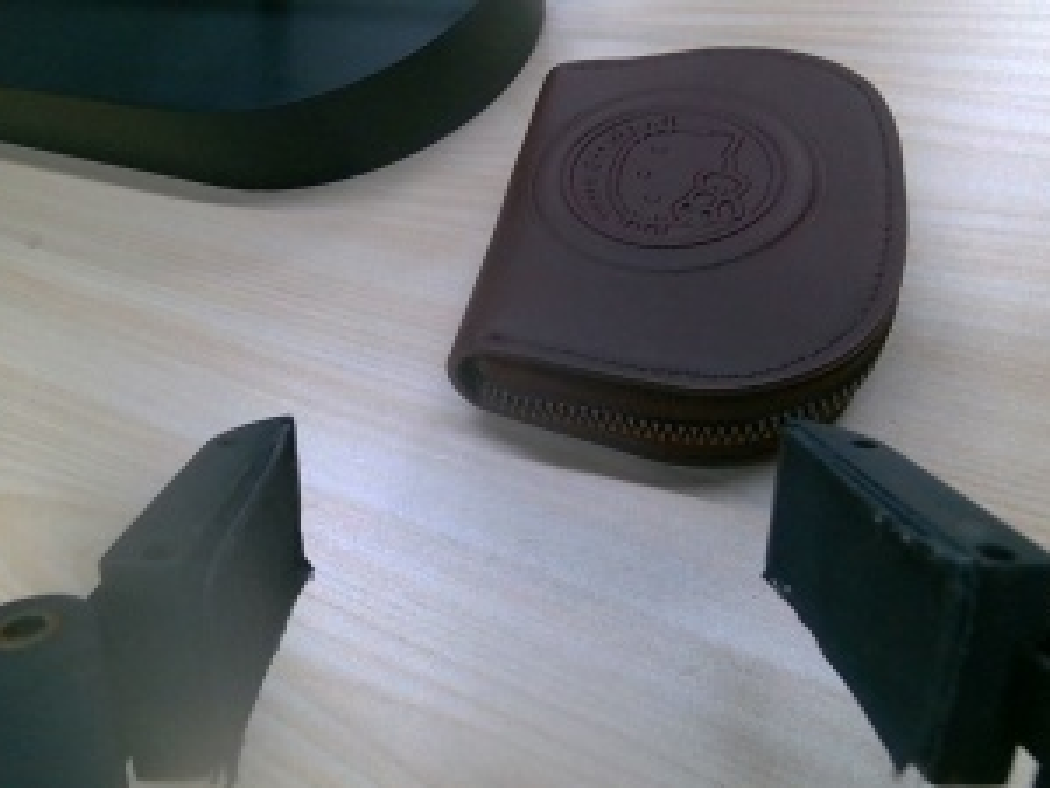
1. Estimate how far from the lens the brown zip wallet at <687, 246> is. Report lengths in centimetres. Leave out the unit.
15.6
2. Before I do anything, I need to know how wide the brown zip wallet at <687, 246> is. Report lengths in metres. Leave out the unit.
0.085
